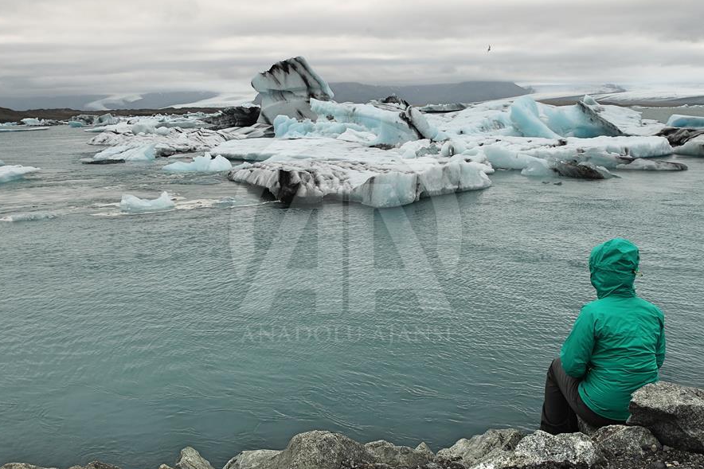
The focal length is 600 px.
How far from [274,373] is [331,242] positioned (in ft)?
15.5

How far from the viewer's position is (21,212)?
40.0 feet

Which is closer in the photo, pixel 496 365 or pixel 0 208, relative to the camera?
pixel 496 365

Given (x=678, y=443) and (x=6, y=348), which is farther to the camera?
(x=6, y=348)

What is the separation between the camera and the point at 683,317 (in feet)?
19.7

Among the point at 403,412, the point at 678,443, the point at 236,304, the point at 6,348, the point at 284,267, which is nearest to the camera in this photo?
the point at 678,443

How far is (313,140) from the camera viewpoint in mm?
21914

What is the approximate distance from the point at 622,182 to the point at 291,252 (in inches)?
412

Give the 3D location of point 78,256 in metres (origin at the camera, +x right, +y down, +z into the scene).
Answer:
(-4.03, 0.33, 8.78)

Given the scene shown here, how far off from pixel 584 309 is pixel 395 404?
1.93m

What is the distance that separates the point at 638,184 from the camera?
596 inches

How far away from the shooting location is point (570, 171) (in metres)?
16.6

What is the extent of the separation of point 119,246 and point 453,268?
204 inches

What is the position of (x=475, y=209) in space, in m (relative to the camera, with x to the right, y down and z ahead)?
(2.54, -0.51, 12.33)

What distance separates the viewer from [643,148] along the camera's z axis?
20.6m

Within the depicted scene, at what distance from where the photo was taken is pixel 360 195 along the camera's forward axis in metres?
13.0

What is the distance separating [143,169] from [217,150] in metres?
4.19

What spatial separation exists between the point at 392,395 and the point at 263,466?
4.98ft

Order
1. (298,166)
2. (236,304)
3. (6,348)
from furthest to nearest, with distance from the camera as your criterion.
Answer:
1. (298,166)
2. (236,304)
3. (6,348)

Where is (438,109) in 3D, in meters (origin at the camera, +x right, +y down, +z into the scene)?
(6.02, -8.72, 41.81)

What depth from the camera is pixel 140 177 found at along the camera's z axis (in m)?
17.8

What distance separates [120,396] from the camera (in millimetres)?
4761

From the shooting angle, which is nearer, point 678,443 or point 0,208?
point 678,443
